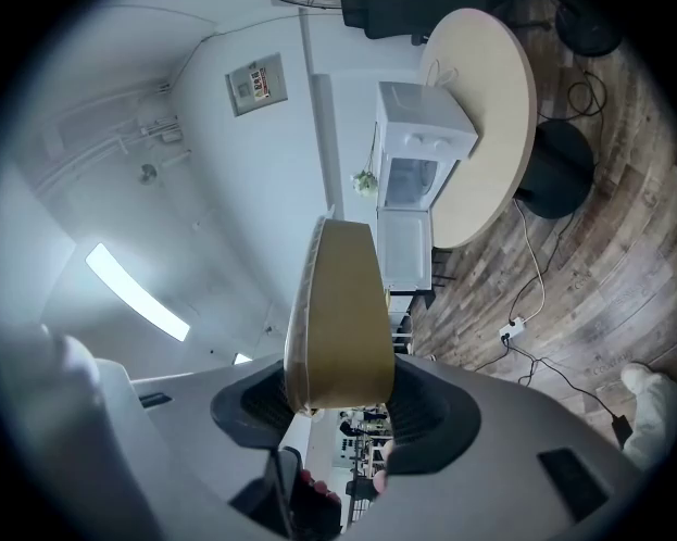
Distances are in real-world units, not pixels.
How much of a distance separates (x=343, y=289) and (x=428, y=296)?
9.247 feet

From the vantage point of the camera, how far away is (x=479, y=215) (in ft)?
1.11

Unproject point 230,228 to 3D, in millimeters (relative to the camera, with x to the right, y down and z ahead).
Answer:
(-1575, -618, 2122)

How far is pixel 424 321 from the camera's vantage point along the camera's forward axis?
2.60 meters

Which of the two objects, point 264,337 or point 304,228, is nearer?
point 304,228

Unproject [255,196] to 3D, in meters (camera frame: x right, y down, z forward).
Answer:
(-0.978, -0.883, 1.732)

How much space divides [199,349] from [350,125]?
3417 millimetres

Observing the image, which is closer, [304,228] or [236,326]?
[304,228]

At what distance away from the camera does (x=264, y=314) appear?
10.535ft

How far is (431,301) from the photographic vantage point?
7.604ft

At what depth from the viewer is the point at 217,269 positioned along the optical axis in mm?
2181

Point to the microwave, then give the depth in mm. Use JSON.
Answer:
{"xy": [422, 135], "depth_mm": 309}

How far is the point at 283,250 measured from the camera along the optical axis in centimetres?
235.4

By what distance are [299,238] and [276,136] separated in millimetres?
1238

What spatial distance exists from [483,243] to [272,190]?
2.20 meters

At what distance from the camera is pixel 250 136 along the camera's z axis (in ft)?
4.05

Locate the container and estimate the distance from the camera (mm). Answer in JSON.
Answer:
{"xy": [340, 309], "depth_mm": 90}

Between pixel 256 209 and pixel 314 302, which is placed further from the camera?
pixel 256 209

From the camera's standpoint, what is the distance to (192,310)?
1827 millimetres
